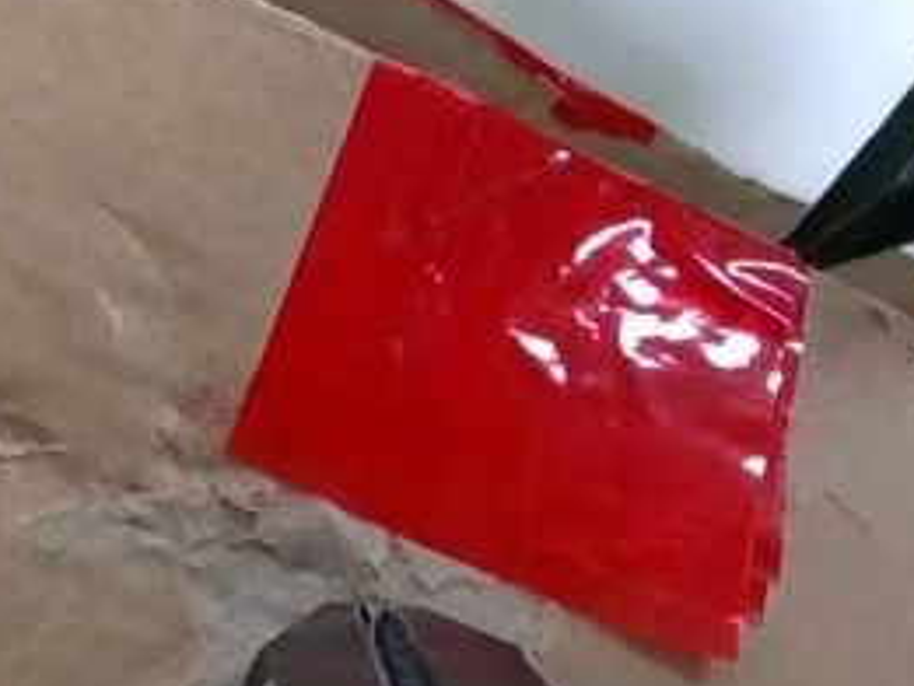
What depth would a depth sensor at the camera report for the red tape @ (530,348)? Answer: Roughly 12.1 cm.
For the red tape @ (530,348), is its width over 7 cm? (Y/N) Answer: N
